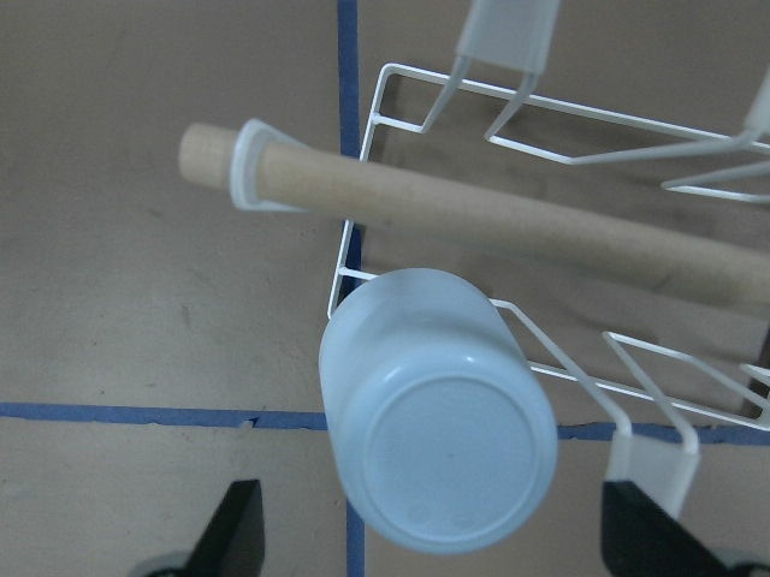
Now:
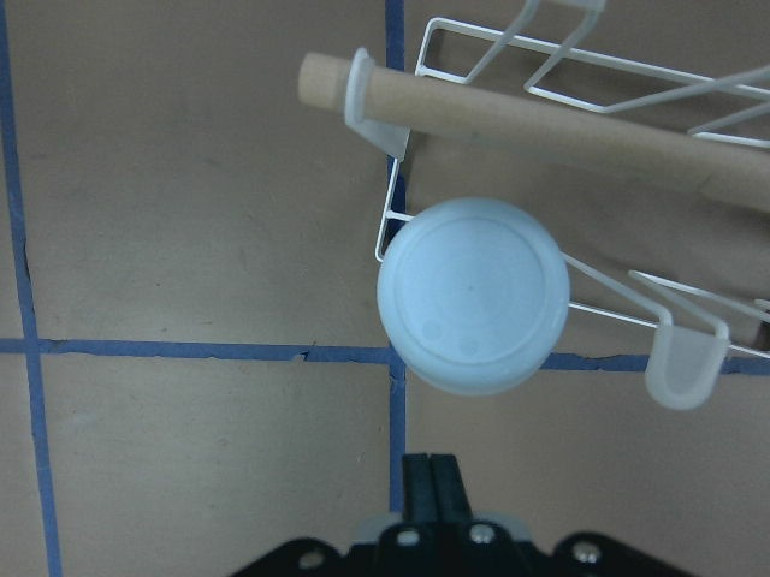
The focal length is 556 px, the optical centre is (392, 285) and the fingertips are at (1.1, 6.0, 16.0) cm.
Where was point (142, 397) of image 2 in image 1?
[77, 466]
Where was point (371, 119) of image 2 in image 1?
[269, 200]
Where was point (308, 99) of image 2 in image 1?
[191, 177]
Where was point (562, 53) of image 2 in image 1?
[520, 101]
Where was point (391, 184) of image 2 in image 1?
[344, 241]
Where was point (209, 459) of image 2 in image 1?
[150, 535]
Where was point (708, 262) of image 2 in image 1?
[688, 322]
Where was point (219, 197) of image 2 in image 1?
[161, 251]
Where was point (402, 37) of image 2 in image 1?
[356, 83]
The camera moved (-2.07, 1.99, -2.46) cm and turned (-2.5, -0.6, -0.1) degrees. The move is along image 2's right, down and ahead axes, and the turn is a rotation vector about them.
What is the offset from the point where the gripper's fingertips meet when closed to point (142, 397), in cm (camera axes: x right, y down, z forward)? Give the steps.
In image 1: (77, 466)
Lens distortion: small
Corrected for the turn = (77, 466) rotated by (2.5, 0.6, 0.1) degrees = (88, 438)
Shift in x = 88 - 142 = -54 px
Pixels from centre = 88 - 392 = -304 px
Depth = (focal length * move right - pixels from centre * move ahead) / shift = (556 * (-2.07) - (-304) * (-2.46)) / (-54) = (-1150.92 - 747.84) / (-54) = -1898.76 / (-54) = 35.2 cm
Right of the camera = (x - centre x) * depth / focal length = (142 - 392) * 35.2 / 556 = -15.8 cm
Down from the camera = (y - centre y) * depth / focal length = (397 - 285) * 35.2 / 556 = 7.1 cm
Offset = (right, down, depth) - fingertips = (-15.8, 7.1, 35.2) - (1.1, 6.0, 16.0) = (-16.9, 1.1, 19.2) cm
Is that point where the fingertips would close? no
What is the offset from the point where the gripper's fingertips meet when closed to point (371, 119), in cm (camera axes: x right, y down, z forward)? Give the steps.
In image 1: (269, 200)
Lens distortion: small
Corrected for the turn = (269, 200) rotated by (2.5, 0.6, 0.1) degrees = (274, 175)
Shift in x = 274 - 371 = -97 px
Pixels from centre = 274 - 392 = -118 px
Depth = (focal length * move right - pixels from centre * move ahead) / shift = (556 * (-2.07) - (-118) * (-2.46)) / (-97) = (-1150.92 - 290.28) / (-97) = -1441.2 / (-97) = 14.9 cm
Right of the camera = (x - centre x) * depth / focal length = (371 - 392) * 14.9 / 556 = -0.6 cm
Down from the camera = (y - centre y) * depth / focal length = (119 - 285) * 14.9 / 556 = -4.4 cm
Offset = (right, down, depth) - fingertips = (-0.6, -4.4, 14.9) - (1.1, 6.0, 16.0) = (-1.7, -10.4, -1.1) cm
Is that point where the fingertips would close? no
